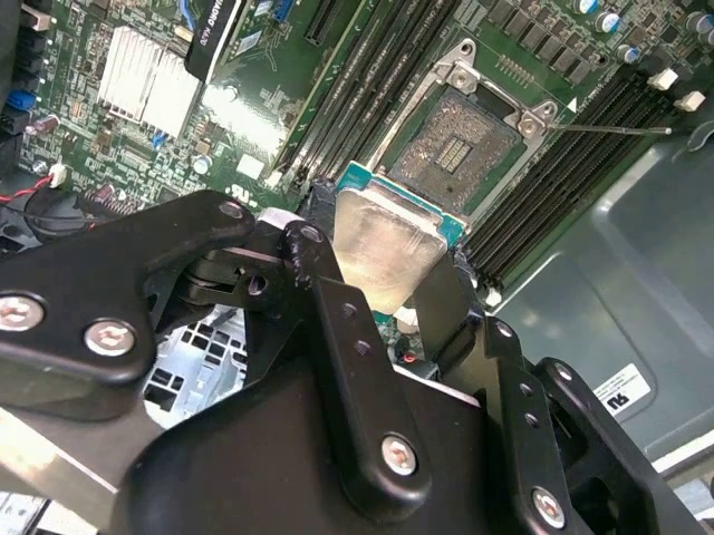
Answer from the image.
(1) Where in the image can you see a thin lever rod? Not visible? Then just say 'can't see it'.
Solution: (615, 129)
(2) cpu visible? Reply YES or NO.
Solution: YES
